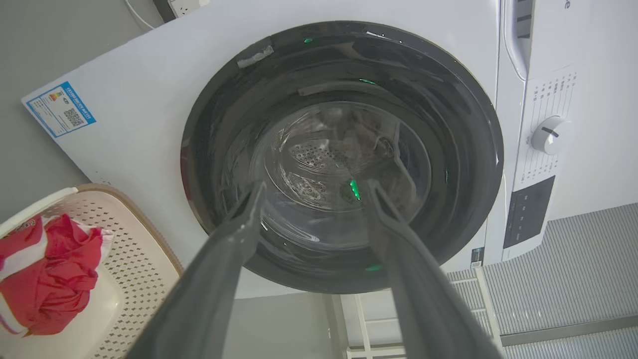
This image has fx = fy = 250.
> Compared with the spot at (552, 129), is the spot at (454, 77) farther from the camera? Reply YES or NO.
NO.
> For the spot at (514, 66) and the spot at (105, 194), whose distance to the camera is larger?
spot at (105, 194)
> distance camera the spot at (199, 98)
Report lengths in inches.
12.7
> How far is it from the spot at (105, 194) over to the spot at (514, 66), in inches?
24.8
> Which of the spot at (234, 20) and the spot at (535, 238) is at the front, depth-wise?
spot at (234, 20)
